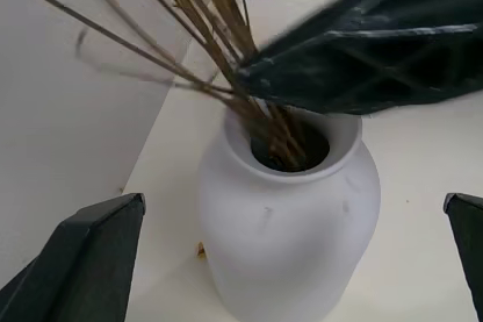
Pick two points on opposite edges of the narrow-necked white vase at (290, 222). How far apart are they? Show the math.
Physical size ≈ 6.3 cm
Edge pixels: (200, 222), (375, 222)
Size in pixels = 375 - 200 = 175 px
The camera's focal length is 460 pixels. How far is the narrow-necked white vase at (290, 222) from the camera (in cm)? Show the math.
Distance from the camera = focal length * physical size / size in pixels = 460 * 6.3 / 175 = 16.6 cm
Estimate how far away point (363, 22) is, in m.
0.073
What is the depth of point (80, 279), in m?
0.068
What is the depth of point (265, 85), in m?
0.085
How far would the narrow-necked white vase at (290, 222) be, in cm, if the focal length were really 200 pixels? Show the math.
Distance from the camera = focal length * physical size / size in pixels = 200 * 6.3 / 175 = 7.2 cm
